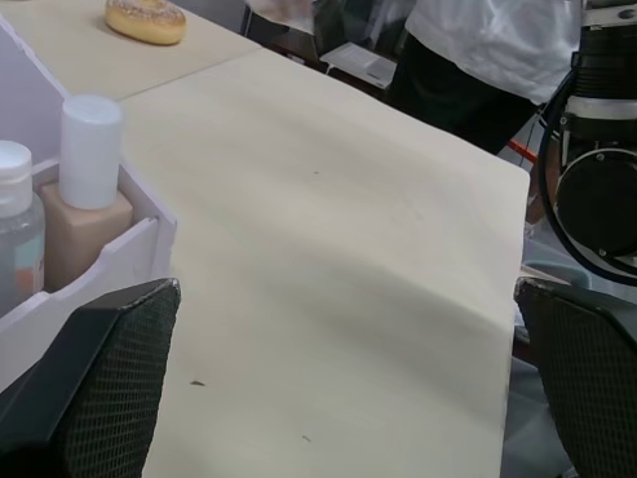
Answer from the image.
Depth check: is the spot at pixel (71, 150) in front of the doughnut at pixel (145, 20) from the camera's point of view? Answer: Yes.
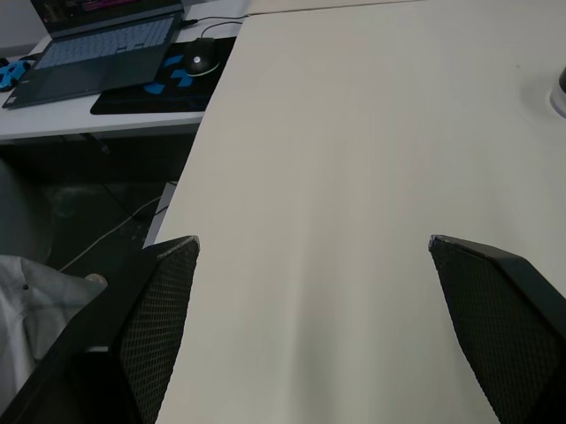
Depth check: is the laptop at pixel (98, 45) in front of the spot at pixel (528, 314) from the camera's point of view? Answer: No.
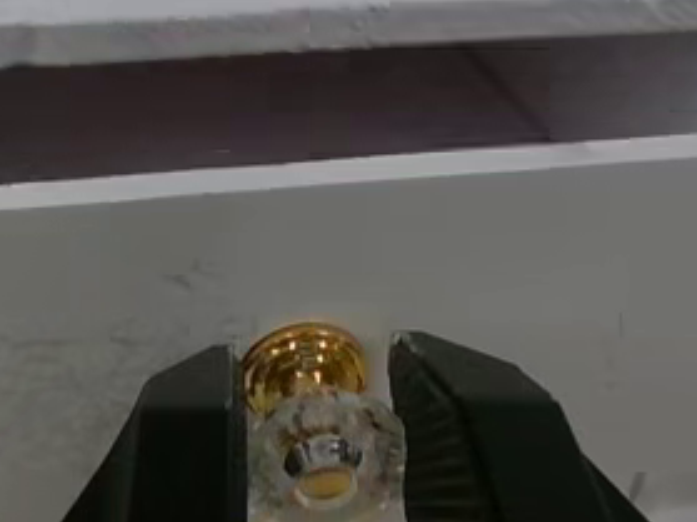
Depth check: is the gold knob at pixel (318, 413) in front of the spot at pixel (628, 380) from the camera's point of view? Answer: Yes.
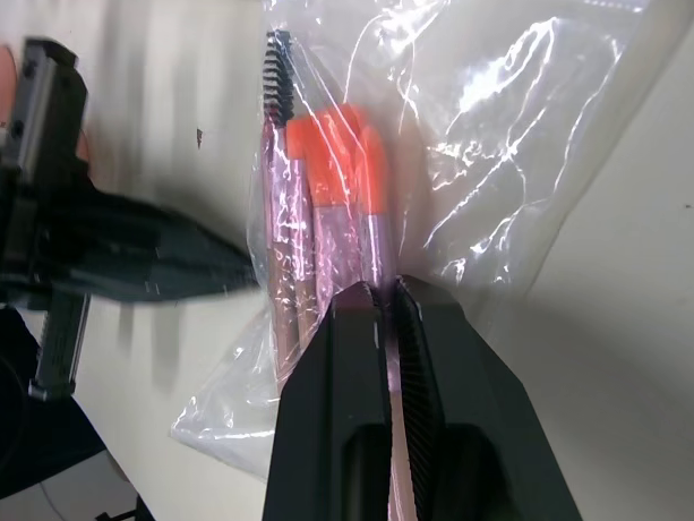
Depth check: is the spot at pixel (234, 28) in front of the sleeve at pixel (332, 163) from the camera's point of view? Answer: No.
